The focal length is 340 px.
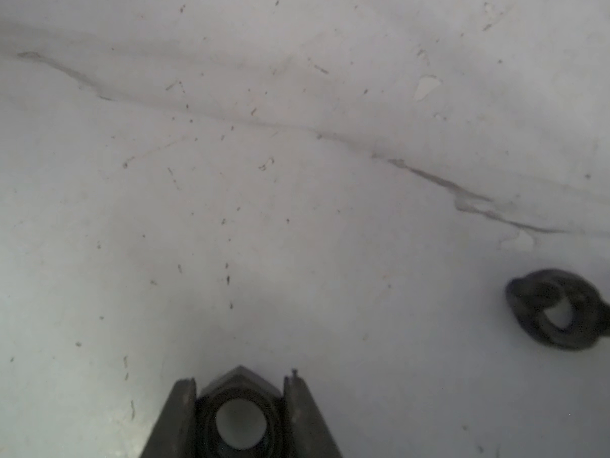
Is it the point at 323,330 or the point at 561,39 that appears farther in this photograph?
the point at 561,39

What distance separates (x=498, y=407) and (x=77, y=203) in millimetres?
145

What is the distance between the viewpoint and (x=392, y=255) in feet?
0.386

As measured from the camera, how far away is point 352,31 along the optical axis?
0.130 meters

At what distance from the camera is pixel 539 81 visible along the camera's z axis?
0.433ft

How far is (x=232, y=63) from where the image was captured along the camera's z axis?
124 millimetres

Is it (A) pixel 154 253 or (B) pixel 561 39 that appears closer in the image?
(A) pixel 154 253

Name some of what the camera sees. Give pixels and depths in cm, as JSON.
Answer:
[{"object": "small black wing nut", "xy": [555, 313], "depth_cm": 11.8}]

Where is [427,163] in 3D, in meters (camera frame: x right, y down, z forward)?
(0.039, -0.021, 0.124)

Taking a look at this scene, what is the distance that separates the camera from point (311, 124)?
12.3cm

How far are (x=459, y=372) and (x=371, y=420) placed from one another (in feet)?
0.095

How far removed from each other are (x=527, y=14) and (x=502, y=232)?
0.252 ft

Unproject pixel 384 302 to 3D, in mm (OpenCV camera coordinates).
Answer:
(23, 21, 115)

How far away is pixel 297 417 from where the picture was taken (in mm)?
82

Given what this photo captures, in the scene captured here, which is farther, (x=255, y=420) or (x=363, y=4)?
(x=363, y=4)

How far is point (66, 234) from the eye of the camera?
0.108 m

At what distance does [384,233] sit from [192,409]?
0.075 m

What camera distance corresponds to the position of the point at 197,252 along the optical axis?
0.112m
